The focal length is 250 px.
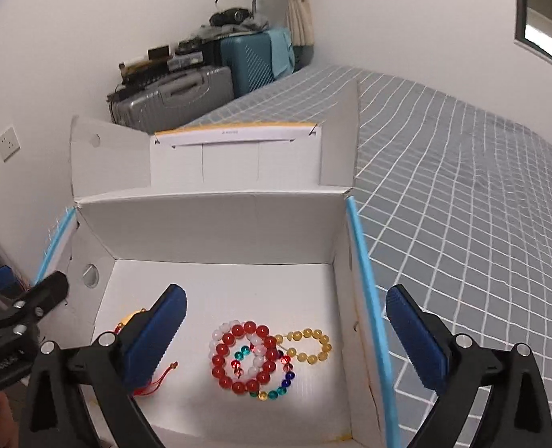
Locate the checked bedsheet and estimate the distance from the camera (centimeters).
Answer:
[483,198], 41.6 centimeters

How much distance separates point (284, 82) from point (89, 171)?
33.76 inches

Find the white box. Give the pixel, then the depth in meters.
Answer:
(218, 214), 0.254 meters

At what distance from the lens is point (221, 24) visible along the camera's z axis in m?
0.78

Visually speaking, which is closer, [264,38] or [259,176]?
[259,176]

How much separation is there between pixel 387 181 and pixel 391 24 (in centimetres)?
88.6

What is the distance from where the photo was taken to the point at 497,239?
329 millimetres

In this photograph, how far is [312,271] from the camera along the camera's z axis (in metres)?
0.31

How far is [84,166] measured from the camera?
0.848 feet

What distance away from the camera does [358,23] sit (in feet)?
2.69

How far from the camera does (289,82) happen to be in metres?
0.90

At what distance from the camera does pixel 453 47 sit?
627mm

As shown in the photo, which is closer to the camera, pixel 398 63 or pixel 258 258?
pixel 258 258

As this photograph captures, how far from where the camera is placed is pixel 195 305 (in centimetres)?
28.2

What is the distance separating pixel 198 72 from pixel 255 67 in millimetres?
256

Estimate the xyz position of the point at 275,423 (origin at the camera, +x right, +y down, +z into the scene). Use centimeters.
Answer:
(-0.4, 19.8, 18.7)

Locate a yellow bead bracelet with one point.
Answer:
[310, 345]

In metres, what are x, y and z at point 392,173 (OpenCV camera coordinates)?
(0.249, -0.108, 0.481)

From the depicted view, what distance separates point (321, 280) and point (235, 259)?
0.11 metres

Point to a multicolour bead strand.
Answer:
(278,389)

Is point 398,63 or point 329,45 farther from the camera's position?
point 329,45
